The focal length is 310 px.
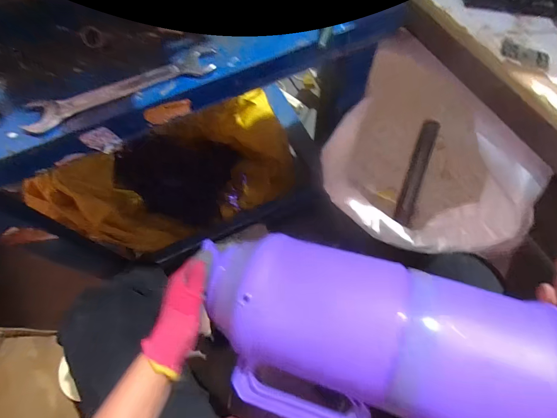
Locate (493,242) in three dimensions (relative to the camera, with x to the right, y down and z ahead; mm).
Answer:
(335, 53, 487)

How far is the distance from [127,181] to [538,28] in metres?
0.871

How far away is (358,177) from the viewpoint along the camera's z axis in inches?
24.24

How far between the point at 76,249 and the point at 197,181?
1.339ft

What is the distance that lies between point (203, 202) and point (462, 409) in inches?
33.03

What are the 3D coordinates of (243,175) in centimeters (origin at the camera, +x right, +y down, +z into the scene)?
(-10.0, -9.8, 90.5)

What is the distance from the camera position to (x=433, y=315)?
29.8cm

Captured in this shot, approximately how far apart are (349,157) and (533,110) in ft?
0.931

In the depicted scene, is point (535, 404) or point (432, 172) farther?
point (432, 172)

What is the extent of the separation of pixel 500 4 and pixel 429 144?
0.237 m

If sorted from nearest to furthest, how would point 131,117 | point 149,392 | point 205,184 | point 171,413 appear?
point 149,392, point 131,117, point 171,413, point 205,184

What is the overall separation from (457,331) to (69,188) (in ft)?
2.239

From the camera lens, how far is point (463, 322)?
11.40 inches

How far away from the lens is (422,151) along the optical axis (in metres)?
0.597

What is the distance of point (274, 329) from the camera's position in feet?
1.046

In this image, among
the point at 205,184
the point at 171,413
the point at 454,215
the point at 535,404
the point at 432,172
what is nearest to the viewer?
the point at 535,404

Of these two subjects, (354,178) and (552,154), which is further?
(354,178)

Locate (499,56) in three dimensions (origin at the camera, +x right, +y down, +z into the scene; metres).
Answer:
(0.263, -0.181, 0.373)

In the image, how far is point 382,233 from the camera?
21.45 inches

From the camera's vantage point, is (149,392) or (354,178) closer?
(149,392)

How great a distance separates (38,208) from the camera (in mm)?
613

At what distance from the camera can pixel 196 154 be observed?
936 mm

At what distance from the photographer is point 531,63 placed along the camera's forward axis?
37.0 centimetres
